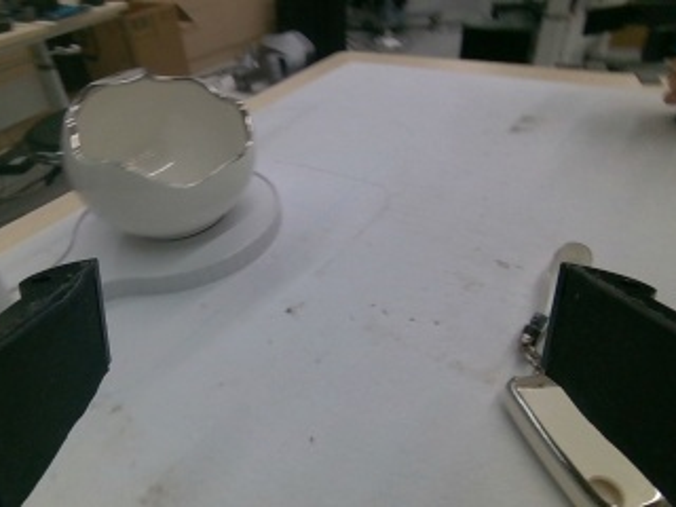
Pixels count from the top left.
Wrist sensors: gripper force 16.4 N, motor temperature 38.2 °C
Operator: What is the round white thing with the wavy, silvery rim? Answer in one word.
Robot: Bowl
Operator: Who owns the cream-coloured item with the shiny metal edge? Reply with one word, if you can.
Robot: I can't tell, because a photo doesn't show who owns it.
Operator: Where along the depth axis is the fob located at 571,455, counting from the camera?
Robot: About 19.3 cm.
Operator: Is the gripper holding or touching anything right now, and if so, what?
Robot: The gripper doesn't appear to be holding anything, as its two dark jaws are open and apart.
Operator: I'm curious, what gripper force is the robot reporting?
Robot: 16.4 N
